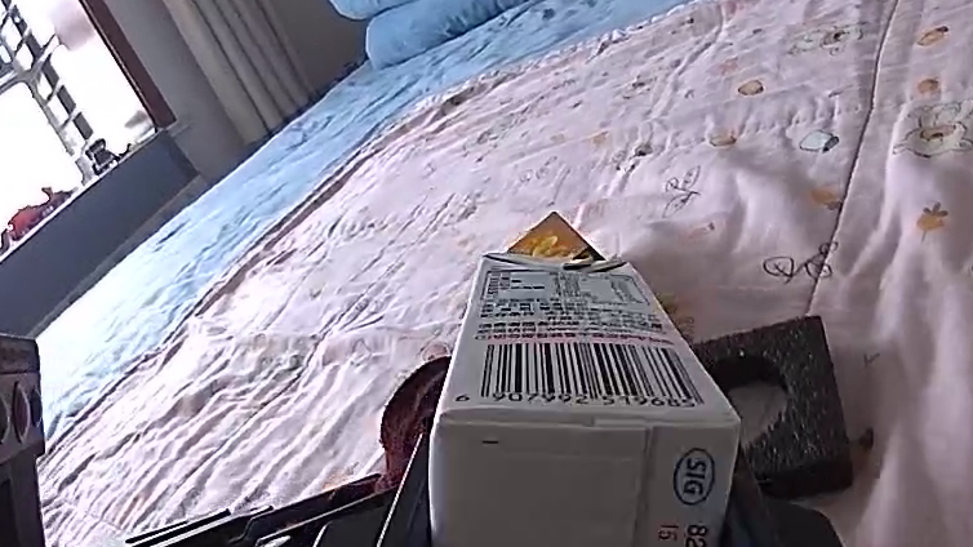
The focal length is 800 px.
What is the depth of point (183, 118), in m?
2.177
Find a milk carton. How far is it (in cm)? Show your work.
Location: (578, 496)
Opposite edges: (428, 482), (726, 515)
Span in pixels = sqrt((726 - 428)**2 + (515 - 482)**2) = 300 px
Actual span ~ 3.7 cm
Depth = focal length * actual span / span in pixels = 800 * 3.7 / 300 = 9.9 cm
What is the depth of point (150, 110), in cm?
213.2
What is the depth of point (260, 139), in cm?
226.3
